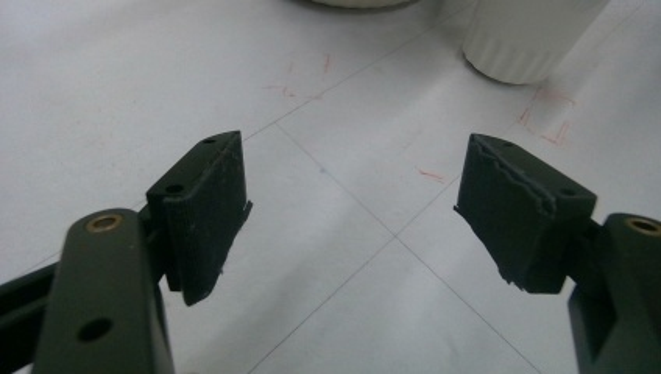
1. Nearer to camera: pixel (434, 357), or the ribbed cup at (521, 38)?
pixel (434, 357)
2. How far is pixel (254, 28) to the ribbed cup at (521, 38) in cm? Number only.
17.0
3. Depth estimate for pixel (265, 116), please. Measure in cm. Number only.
19.6
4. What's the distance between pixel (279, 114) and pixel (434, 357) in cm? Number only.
14.5
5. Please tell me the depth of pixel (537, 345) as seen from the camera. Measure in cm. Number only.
13.8
